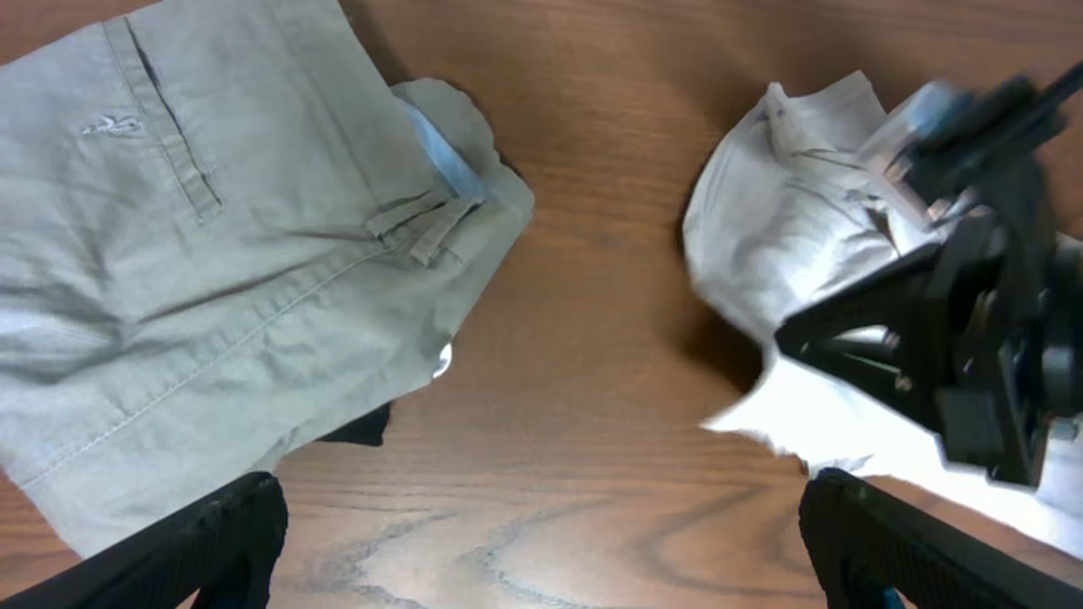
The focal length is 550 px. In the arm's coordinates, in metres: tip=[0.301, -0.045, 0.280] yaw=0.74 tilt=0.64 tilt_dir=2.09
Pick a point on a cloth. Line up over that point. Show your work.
Cloth: at (254, 254)
Going straight down, the gripper lands at: (475, 421)
Offset right in the image ≈ -0.110 m
Offset up in the image ≈ 0.081 m
Image right, in the arm's axes = (cos(yaw), sin(yaw)) = (cos(0.74), sin(0.74)) = (0.738, 0.674)
Image up, in the arm's axes = (-sin(yaw), cos(yaw)) = (-0.674, 0.738)
Move = offset right * image right + offset up * image up = -0.110 * (0.738, 0.674) + 0.081 * (-0.674, 0.738) = (-0.136, -0.014) m
Target = tip + move = (0.301, -0.045) + (-0.136, -0.014) = (0.165, -0.059) m
Length of the move = sqrt((-0.136)^2 + (-0.014)^2) = 0.137 m
Lined up already (within 0.02 m)? 0.137 >= 0.02, so no
